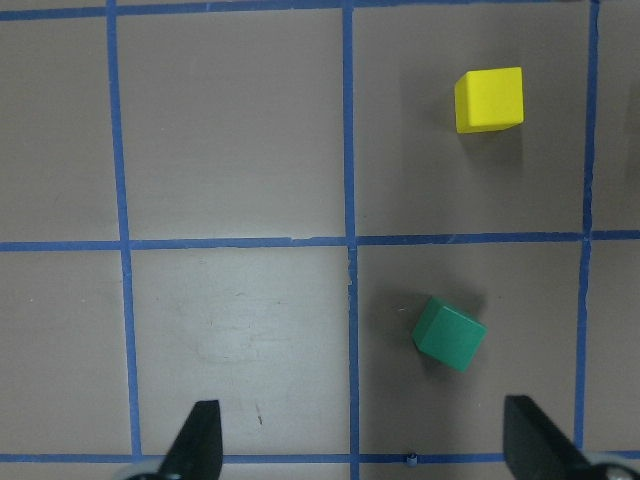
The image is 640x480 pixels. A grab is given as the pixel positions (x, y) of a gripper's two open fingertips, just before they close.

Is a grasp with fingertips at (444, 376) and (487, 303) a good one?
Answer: Yes

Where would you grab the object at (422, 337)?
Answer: [[427, 363], [458, 292]]

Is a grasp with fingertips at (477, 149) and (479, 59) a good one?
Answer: Yes

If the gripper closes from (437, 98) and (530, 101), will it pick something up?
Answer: Yes

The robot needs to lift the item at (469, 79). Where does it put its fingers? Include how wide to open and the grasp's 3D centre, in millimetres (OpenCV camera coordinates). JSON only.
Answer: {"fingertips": [[482, 68], [485, 139]], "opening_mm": 67, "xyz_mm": [154, -132, 444]}

